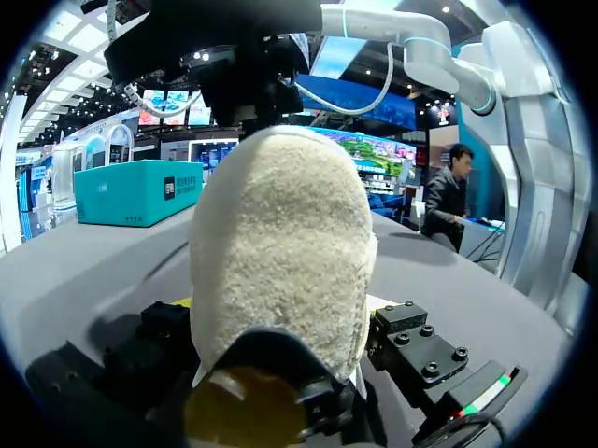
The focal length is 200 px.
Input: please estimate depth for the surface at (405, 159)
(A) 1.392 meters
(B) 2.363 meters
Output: (B) 2.363 meters
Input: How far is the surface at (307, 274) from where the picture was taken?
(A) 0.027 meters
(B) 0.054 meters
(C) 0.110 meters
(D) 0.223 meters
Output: (B) 0.054 meters
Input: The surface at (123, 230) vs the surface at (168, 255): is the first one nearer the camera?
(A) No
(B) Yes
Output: (A) No
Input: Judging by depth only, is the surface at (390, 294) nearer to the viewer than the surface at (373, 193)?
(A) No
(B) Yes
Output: (B) Yes
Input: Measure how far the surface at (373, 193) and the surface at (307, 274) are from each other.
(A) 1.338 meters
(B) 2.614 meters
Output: (B) 2.614 meters
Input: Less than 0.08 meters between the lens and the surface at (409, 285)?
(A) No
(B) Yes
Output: (A) No
